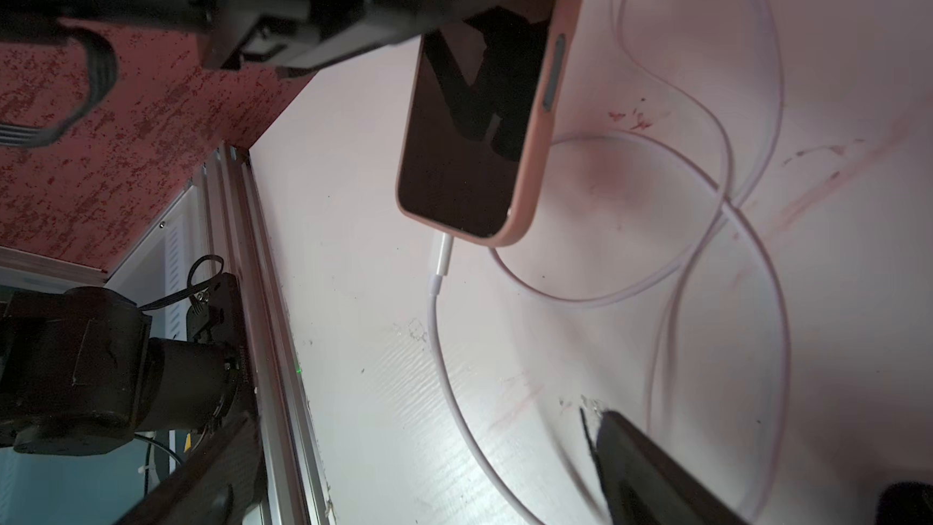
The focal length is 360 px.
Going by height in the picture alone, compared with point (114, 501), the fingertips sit higher.
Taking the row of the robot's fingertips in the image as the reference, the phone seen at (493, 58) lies above it.
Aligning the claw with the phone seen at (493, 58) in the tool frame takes 2.4 cm right and 8.1 cm up.
